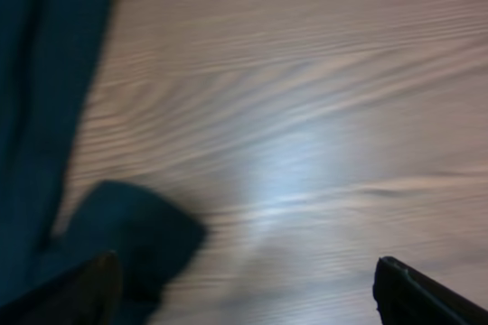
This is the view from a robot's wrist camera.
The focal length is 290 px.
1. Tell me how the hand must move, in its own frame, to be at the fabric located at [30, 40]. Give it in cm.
left by 18.8 centimetres; up by 5.8 centimetres; forward by 19.9 centimetres
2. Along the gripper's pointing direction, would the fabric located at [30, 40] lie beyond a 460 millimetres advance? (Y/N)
N
